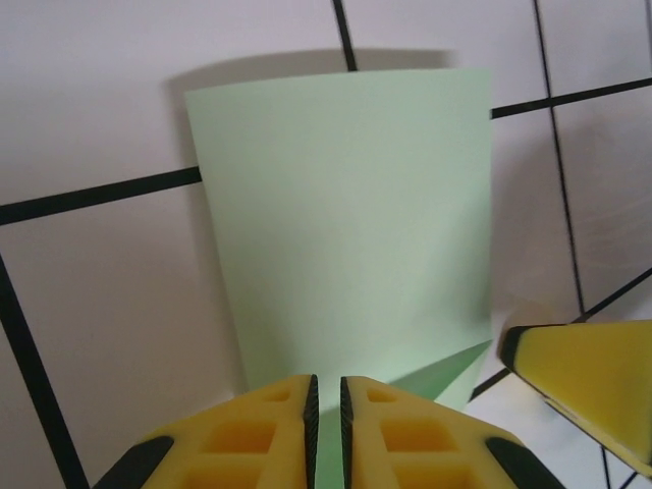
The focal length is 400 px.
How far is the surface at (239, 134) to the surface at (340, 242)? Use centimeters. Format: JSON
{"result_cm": 4.2}
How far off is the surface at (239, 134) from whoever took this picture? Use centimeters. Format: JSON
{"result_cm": 10.4}
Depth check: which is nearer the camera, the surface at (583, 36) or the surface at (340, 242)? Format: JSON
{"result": "surface at (340, 242)"}
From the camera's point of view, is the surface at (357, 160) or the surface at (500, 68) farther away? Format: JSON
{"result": "surface at (500, 68)"}
